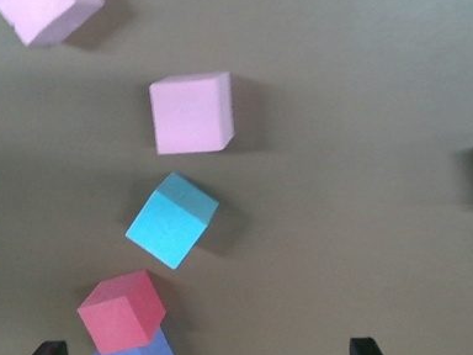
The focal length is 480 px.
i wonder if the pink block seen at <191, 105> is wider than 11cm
No
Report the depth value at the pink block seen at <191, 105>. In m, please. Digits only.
0.410
